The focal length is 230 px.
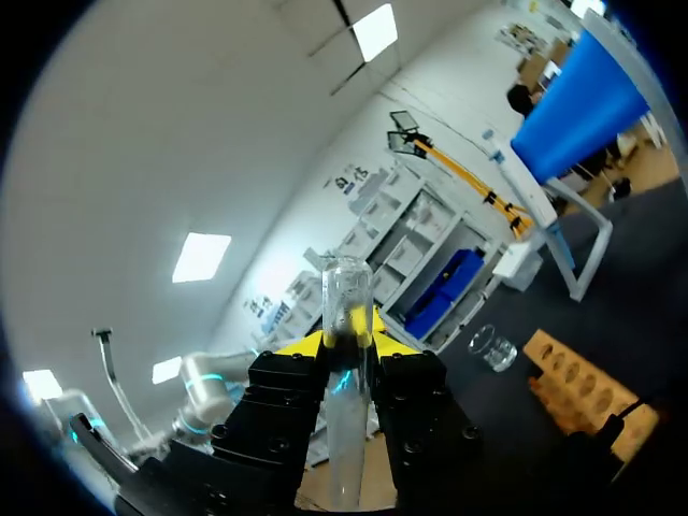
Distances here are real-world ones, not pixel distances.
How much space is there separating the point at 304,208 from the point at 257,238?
0.734m

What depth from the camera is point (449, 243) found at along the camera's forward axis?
7.197 feet

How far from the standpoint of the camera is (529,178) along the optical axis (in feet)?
0.668

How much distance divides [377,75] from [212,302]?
3757 millimetres

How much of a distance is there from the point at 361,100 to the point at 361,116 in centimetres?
21.8

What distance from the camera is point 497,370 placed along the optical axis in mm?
319

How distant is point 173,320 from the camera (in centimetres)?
220.9

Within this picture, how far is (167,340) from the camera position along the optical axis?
2.251m

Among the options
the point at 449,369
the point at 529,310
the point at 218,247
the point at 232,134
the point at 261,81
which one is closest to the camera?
the point at 529,310

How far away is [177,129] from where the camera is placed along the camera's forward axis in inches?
41.35

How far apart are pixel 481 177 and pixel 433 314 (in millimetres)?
1516

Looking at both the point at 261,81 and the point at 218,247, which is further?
the point at 218,247

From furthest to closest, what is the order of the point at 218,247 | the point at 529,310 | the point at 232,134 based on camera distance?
1. the point at 218,247
2. the point at 232,134
3. the point at 529,310

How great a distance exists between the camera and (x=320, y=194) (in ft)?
8.564

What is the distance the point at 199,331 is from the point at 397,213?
11.062 ft

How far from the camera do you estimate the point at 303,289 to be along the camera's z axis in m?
2.156

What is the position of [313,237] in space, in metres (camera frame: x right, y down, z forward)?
(-0.410, -0.166, 2.628)

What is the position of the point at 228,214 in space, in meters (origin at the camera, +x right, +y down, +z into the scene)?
(-1.223, -0.374, 2.064)

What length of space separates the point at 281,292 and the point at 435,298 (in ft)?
6.192

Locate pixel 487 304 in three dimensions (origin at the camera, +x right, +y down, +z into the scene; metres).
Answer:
(0.426, 0.164, 0.589)

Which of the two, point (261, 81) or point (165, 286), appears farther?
point (165, 286)

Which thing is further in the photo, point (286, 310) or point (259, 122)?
point (286, 310)

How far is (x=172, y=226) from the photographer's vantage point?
5.047 ft
